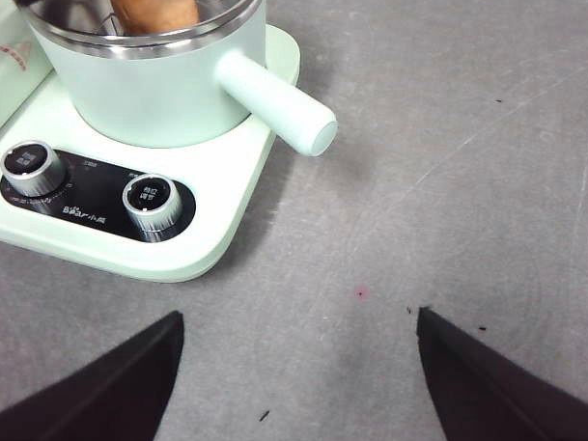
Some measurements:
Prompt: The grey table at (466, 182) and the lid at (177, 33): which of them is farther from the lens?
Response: the grey table

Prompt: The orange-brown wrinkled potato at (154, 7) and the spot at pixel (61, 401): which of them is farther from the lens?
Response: the orange-brown wrinkled potato at (154, 7)

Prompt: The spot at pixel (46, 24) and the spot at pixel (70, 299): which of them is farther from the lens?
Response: the spot at pixel (70, 299)

